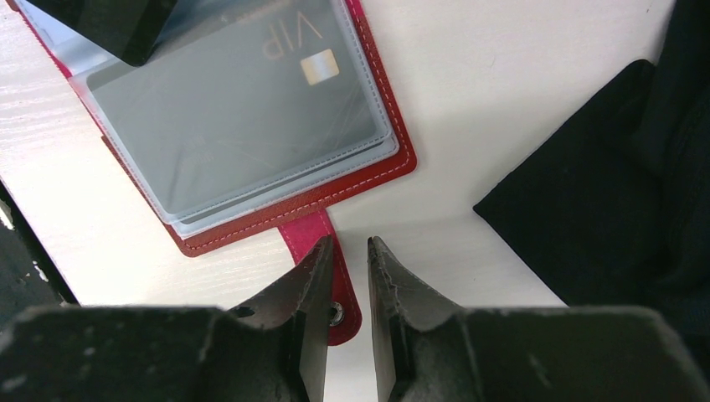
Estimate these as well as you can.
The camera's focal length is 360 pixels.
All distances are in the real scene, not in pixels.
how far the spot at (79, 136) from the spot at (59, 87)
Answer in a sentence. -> The spot at (79, 136) and the spot at (59, 87) are 18 millimetres apart.
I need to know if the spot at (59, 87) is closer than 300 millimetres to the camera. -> yes
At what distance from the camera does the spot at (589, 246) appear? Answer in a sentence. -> The camera is separated from the spot at (589, 246) by 146 millimetres.
